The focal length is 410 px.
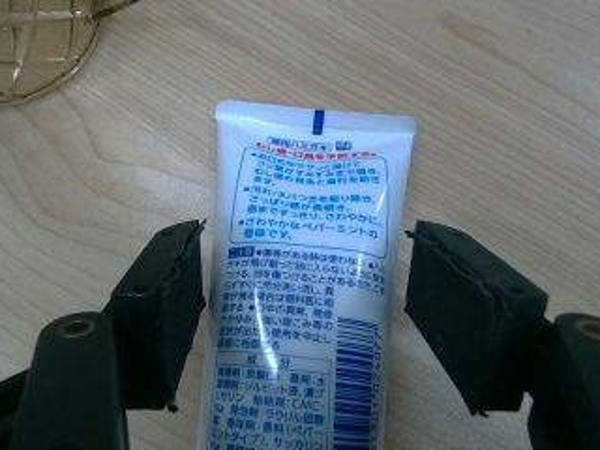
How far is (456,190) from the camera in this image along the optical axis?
131 millimetres

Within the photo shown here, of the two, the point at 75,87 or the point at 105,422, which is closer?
the point at 105,422

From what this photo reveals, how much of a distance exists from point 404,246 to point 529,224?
3.9 cm

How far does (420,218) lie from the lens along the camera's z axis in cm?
12.9

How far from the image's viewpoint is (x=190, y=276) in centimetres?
8.5

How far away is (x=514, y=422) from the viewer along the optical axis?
113 mm

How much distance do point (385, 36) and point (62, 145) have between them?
117 millimetres

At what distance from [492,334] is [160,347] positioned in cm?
5.6

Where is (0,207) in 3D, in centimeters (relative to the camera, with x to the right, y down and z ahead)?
(-9.7, -0.6, 12.5)

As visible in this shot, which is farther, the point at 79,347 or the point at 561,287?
the point at 561,287

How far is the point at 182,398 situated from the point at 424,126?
112 mm

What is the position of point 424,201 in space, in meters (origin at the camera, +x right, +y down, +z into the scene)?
(0.039, -0.007, 0.130)

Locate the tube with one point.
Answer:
(306, 282)

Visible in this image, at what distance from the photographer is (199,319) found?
3.68 inches

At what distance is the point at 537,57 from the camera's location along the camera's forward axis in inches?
5.66

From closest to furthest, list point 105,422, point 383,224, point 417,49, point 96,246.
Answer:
point 105,422
point 383,224
point 96,246
point 417,49

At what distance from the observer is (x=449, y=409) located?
0.378ft

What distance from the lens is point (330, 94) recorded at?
138mm
